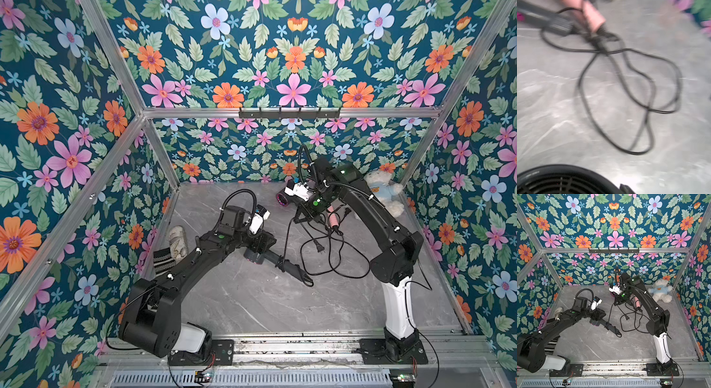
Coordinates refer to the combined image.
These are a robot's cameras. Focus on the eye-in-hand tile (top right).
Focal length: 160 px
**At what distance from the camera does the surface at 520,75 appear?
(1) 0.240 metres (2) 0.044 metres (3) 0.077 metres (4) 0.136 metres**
(1) 0.240 metres

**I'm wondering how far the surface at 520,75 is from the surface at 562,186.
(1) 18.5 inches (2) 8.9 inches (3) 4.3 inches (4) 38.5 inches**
(2) 8.9 inches

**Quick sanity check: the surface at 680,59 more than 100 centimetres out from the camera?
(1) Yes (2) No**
(2) No

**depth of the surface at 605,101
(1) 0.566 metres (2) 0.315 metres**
(2) 0.315 metres

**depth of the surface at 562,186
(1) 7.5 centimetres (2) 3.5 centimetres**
(1) 7.5 centimetres

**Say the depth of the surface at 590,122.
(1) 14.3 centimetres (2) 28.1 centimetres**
(2) 28.1 centimetres

